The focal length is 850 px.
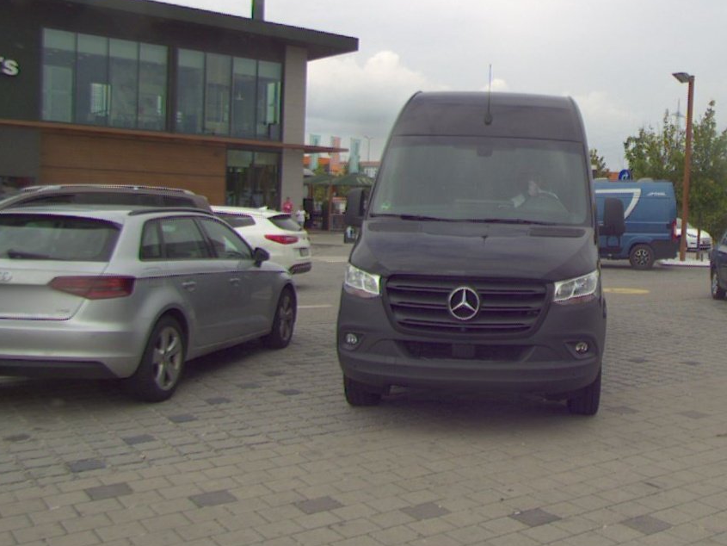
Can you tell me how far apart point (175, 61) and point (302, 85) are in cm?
602

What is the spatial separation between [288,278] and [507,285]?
4.21 m

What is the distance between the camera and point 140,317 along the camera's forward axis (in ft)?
21.6

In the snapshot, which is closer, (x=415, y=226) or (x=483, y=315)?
(x=483, y=315)

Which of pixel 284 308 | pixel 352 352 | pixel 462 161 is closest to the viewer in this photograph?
pixel 352 352

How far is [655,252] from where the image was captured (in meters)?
23.2

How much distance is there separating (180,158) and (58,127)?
4976 millimetres

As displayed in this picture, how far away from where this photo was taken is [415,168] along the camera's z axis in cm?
810

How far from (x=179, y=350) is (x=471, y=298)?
2.59m

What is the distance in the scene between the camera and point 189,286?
7283 mm

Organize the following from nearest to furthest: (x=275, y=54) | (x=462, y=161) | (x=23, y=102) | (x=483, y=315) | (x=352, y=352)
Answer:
(x=483, y=315)
(x=352, y=352)
(x=462, y=161)
(x=23, y=102)
(x=275, y=54)

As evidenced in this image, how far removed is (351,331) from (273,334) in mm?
3339

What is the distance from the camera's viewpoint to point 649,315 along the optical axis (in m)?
12.1

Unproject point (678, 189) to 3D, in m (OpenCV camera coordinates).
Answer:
(10.34, -2.62, 26.84)

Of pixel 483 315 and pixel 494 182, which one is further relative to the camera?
pixel 494 182

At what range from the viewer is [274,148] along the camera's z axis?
42593mm

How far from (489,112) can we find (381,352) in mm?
2398

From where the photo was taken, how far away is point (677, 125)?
92.4 feet

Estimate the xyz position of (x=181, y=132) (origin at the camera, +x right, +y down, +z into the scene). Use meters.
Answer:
(-7.91, -6.10, 40.45)

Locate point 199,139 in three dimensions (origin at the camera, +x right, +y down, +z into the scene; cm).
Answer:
(-724, -588, 4083)

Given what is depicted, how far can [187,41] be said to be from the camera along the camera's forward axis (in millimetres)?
40246

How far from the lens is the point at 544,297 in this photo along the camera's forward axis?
223 inches
